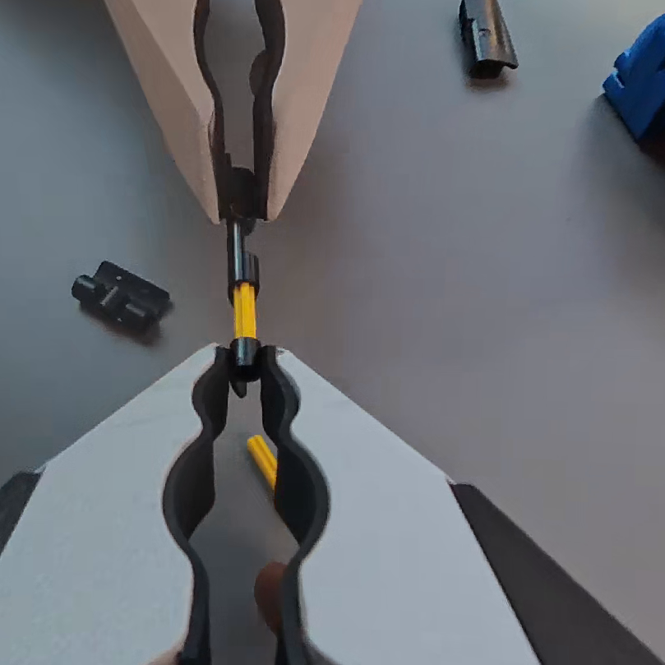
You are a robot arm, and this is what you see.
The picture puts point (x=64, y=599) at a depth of 7cm.
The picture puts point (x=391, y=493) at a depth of 9cm.
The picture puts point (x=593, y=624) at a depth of 7cm.
